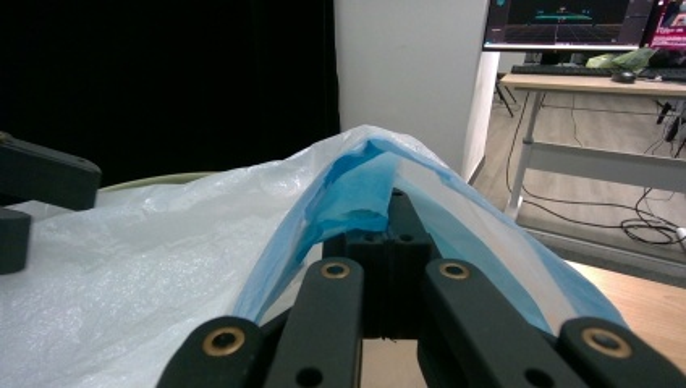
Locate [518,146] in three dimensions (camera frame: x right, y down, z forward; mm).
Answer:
(1406, -375, 2794)

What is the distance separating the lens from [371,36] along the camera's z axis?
5.856 ft

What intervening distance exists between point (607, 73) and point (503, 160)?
3.880 ft

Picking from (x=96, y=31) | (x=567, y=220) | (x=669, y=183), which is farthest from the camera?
(x=567, y=220)

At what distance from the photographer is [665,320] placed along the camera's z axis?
1.299 ft

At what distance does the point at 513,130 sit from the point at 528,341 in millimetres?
3549

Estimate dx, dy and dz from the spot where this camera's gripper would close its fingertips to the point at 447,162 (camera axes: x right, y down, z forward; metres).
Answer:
(0.548, -0.170, 1.751)

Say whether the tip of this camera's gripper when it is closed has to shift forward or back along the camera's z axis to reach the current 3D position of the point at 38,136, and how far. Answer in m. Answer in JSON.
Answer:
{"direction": "forward", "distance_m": 0.870}

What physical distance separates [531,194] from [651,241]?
584 mm

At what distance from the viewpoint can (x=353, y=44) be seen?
183.8 centimetres

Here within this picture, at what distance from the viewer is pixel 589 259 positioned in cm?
151.6

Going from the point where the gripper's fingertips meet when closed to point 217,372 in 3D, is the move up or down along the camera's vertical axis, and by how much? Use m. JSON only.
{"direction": "down", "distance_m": 0.018}

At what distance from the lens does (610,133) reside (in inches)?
120.90

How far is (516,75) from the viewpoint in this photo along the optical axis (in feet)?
4.74

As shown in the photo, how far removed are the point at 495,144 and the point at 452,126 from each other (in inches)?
49.20

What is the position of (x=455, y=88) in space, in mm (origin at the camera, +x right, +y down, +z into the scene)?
(552, -513, 1710)

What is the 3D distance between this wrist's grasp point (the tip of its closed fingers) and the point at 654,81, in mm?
1583

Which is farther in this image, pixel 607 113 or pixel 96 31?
pixel 607 113

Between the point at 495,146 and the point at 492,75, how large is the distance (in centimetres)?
91.3

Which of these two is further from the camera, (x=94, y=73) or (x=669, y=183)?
(x=669, y=183)

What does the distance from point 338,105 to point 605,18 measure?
1260 mm

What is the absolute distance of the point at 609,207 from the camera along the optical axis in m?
1.89

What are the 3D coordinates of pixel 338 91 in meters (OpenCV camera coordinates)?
(-0.018, -0.571, 1.970)

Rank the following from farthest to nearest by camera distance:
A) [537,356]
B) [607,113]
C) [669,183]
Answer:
1. [607,113]
2. [669,183]
3. [537,356]

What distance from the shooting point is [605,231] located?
168.3 cm

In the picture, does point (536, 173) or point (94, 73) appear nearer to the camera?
point (94, 73)

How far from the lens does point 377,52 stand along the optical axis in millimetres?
1799
